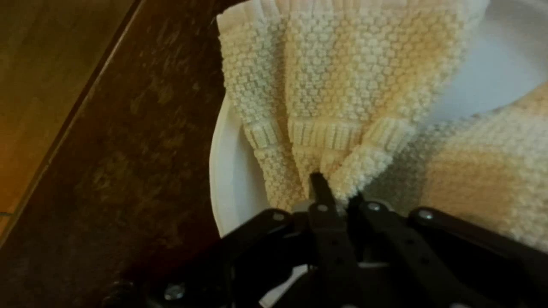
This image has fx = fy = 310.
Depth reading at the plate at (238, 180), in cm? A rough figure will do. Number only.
18
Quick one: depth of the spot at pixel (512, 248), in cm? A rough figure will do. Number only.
10
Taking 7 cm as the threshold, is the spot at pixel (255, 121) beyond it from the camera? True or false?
true
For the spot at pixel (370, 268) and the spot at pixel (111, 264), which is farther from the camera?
spot at pixel (111, 264)
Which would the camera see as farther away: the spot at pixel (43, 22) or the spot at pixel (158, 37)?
spot at pixel (43, 22)
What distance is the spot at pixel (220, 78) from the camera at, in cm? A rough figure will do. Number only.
20
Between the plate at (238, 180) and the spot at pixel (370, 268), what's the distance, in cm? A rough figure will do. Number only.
10
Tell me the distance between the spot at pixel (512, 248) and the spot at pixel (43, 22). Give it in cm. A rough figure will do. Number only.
116
